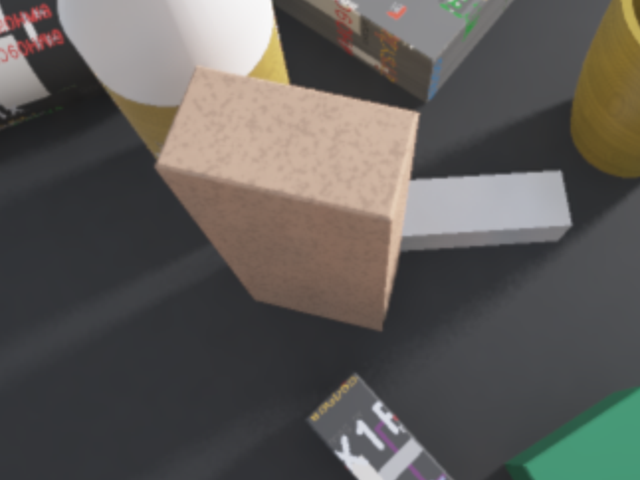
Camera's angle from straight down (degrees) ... 19 degrees
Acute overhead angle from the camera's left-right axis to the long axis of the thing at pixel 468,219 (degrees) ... 2 degrees
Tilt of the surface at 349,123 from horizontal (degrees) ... 0 degrees
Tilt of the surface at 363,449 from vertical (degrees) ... 90 degrees
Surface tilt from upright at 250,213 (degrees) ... 0 degrees
